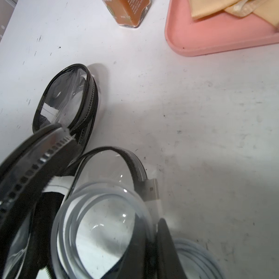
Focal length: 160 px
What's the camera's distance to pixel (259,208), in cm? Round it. Approx. 10 cm.
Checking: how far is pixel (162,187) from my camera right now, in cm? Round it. Approx. 14 cm.
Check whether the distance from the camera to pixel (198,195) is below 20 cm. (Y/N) Y.
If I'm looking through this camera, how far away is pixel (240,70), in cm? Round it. Approx. 13 cm.
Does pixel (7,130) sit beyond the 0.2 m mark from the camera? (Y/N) Y.
